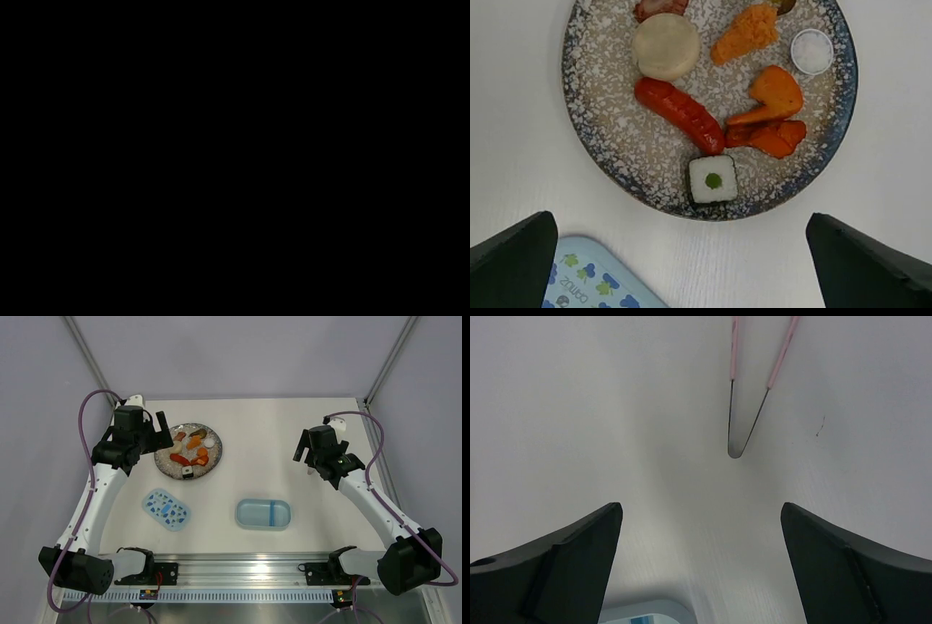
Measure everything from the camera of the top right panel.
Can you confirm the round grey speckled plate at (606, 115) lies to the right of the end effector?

Nope.

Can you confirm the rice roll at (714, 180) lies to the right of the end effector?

Yep.

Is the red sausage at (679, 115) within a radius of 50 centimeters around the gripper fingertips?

Yep.

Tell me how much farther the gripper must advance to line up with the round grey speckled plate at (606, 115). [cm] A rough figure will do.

20

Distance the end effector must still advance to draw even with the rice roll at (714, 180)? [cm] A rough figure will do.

15

